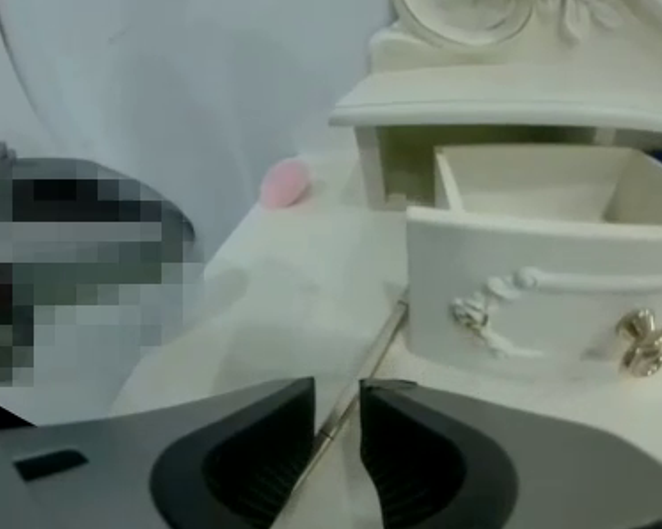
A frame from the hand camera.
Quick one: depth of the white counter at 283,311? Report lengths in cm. Approx. 16.9cm
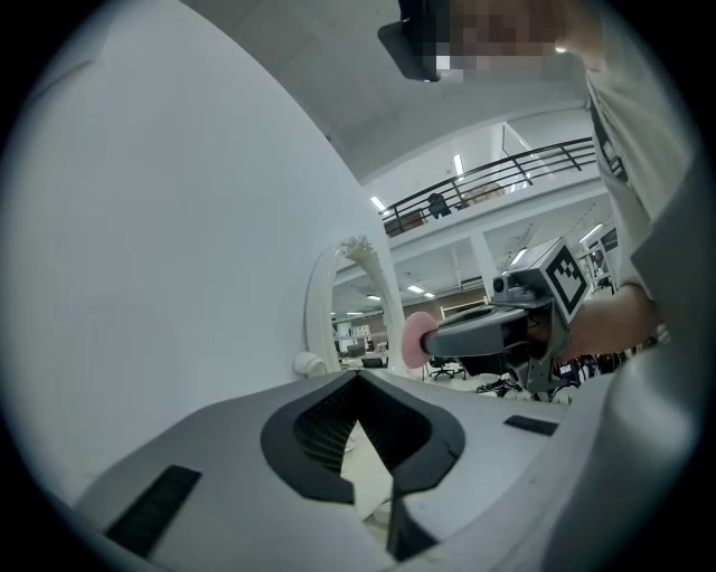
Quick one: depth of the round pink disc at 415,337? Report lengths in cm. Approx. 16.6cm
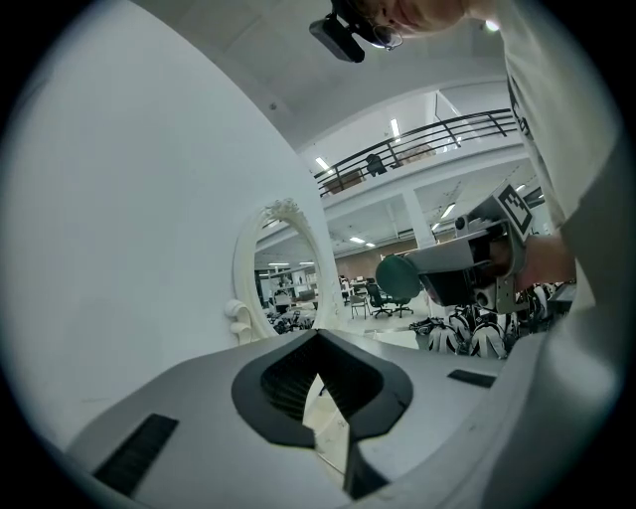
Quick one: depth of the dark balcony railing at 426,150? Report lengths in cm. Approx. 241.6cm
